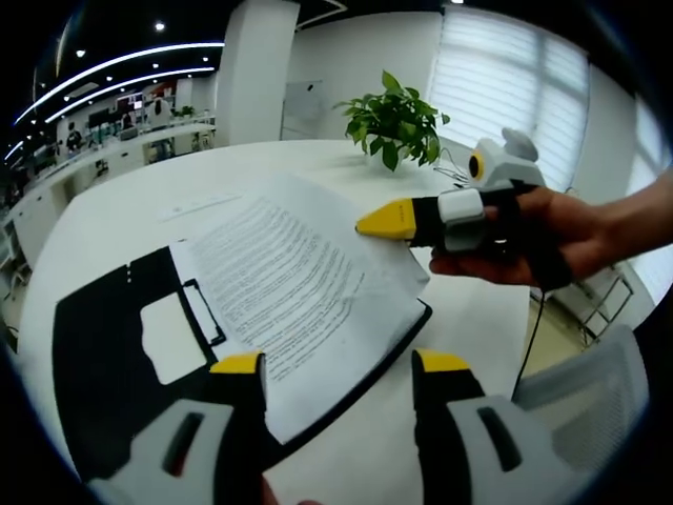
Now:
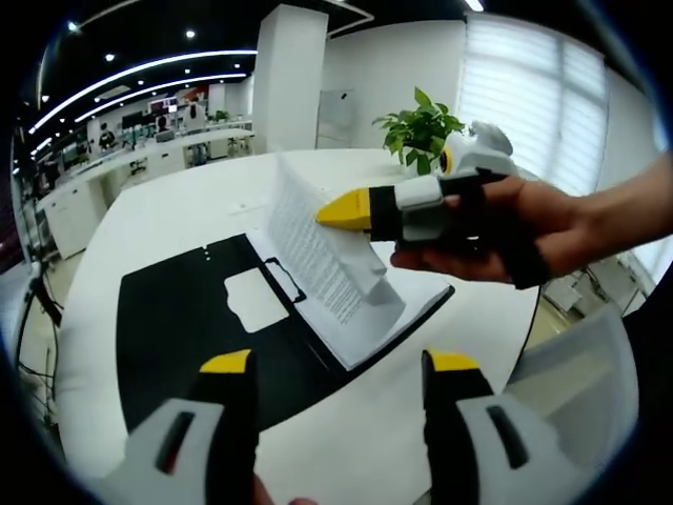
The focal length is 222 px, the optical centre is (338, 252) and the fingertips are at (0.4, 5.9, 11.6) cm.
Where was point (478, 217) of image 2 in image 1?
[512, 227]
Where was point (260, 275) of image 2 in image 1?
[178, 303]
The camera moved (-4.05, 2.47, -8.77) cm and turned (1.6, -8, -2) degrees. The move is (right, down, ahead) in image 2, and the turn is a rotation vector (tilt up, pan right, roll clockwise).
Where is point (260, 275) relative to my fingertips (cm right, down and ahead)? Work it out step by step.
Match in image 1: (178, 303)
Lens distortion: too large to triangulate
Depth ≈ 31.1 cm
Right of the camera ≈ -11.6 cm
Down from the camera ≈ 3.3 cm
From the fingertips = (right, down, depth) - fingertips = (-11.6, 3.3, 31.1) - (0.4, 5.9, 11.6) = (-12.0, -2.6, 19.5) cm
Would closing now pinch that exact spot? no
